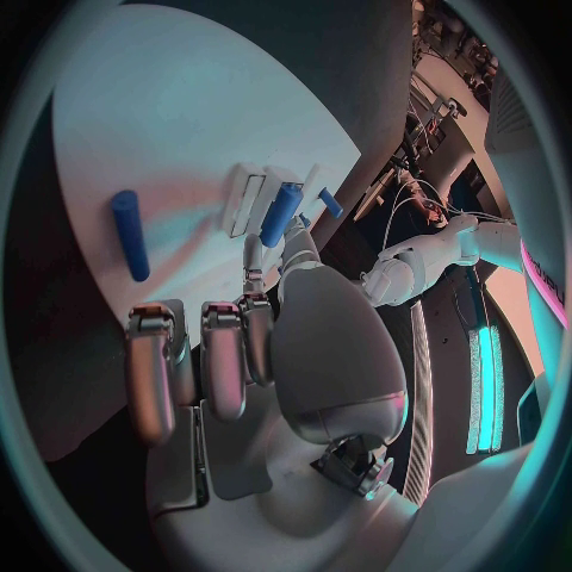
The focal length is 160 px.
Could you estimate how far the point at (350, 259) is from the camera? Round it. about 1.87 m
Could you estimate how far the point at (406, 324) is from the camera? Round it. about 2.25 m
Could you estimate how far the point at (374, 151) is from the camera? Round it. about 0.32 m
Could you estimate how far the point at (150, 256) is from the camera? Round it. about 0.10 m
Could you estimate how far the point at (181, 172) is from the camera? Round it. about 0.08 m
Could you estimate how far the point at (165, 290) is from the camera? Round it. about 0.14 m
